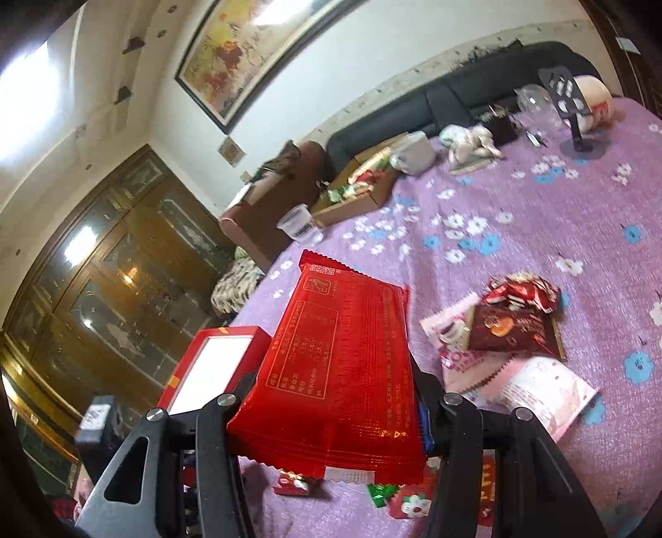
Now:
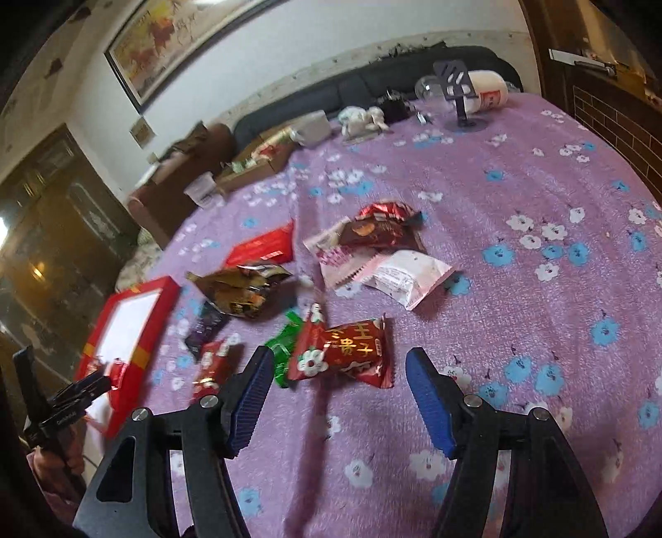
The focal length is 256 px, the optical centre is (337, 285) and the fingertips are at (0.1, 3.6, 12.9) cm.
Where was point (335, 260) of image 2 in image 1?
[461, 364]
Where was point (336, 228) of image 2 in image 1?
[462, 311]
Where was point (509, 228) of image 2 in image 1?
[652, 323]
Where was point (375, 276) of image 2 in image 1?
[508, 399]
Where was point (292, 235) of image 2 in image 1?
[407, 310]
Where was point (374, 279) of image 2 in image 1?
[505, 401]
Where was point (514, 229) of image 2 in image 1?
[657, 325]
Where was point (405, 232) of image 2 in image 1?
[545, 329]
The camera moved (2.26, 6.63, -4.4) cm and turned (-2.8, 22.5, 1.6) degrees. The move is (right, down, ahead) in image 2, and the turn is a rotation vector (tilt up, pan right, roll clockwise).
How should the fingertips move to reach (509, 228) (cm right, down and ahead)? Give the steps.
In image 1: (652, 323)
Lens distortion: too large to triangulate
Estimated depth ≈ 18.6 cm
Right of the camera ≈ 15.3 cm
Down from the camera ≈ -5.1 cm
Offset = (right, down, depth) - fingertips = (15.3, -5.1, 18.6) - (0.1, 3.6, 12.9) = (15.2, -8.7, 5.7) cm
Between the fingers? no
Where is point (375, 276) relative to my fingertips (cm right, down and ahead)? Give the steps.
In image 1: (508, 399)
Lens distortion: too large to triangulate
Estimated depth ≈ 19.2 cm
Right of the camera = (x - centre x) × depth / focal length = (375 - 337) × 19.2 / 256 = 2.9 cm
Down from the camera = (y - centre y) × depth / focal length = (276 - 285) × 19.2 / 256 = -0.7 cm
Offset = (right, down, depth) - fingertips = (2.9, -0.7, 19.2) - (0.1, 3.6, 12.9) = (2.8, -4.3, 6.3) cm
Between the fingers? no
